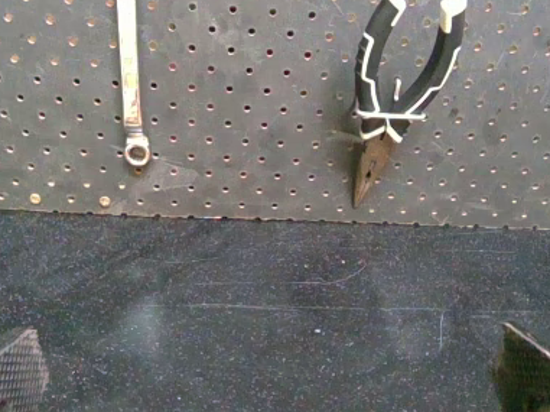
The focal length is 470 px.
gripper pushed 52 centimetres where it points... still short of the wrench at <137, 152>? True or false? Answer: false
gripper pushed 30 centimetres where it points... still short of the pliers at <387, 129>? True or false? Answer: false
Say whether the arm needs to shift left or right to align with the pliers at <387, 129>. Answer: right
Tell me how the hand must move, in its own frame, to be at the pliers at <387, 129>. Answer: 7.1 centimetres right / 3.2 centimetres down / 22.5 centimetres forward
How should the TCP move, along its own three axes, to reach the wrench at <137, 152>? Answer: 10.5 centimetres left / 6.2 centimetres down / 24.4 centimetres forward
